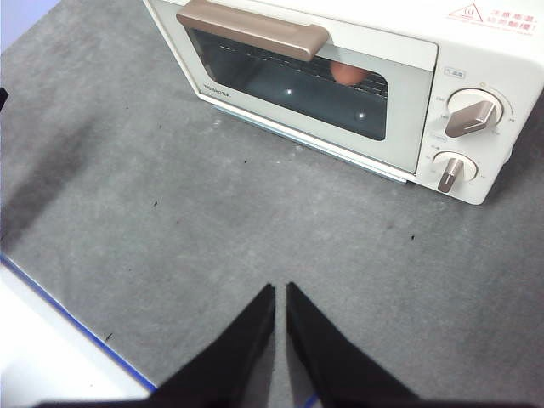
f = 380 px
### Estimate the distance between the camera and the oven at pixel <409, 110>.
30.7 cm, roughly.

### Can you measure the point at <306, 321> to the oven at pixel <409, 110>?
Around 25.6 cm.

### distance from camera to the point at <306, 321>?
9.3 cm from the camera.

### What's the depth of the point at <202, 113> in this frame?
The point at <202, 113> sits about 53.1 cm away.

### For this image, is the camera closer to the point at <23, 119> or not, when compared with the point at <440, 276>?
no

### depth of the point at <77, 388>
It's 38.8 cm away.

